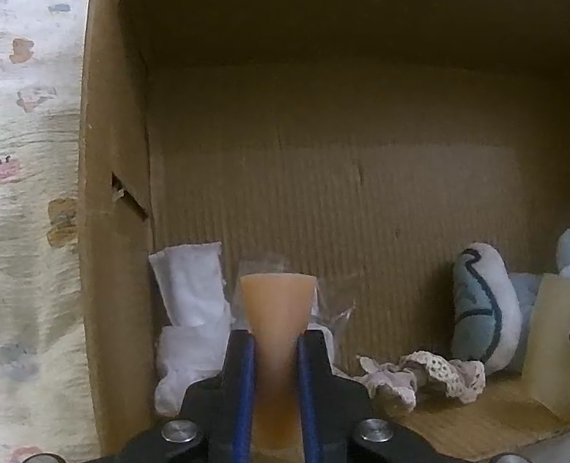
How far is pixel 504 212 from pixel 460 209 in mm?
30

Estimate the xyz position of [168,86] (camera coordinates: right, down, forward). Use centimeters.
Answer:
(-6.0, -7.5, 22.0)

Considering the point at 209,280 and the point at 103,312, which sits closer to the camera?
the point at 103,312

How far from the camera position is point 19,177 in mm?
227

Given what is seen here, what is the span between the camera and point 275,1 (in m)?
0.173

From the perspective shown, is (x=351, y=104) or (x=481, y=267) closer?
(x=481, y=267)

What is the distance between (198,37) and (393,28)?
0.095 metres

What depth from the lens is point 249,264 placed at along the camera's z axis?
0.694ft

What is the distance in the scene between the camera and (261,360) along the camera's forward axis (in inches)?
4.52

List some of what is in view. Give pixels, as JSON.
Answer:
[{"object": "open cardboard box", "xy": [120, 108]}, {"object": "lace scrunchie", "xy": [428, 371]}]

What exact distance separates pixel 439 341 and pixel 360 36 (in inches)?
6.22

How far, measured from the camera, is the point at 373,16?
0.623 feet

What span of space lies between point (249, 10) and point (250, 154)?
72mm

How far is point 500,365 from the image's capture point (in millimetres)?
184

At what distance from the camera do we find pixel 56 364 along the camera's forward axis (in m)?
0.195

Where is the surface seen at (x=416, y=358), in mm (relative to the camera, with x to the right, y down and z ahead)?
(51, 49, 165)

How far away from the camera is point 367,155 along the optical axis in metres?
0.230

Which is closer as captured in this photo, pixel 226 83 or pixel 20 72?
pixel 226 83
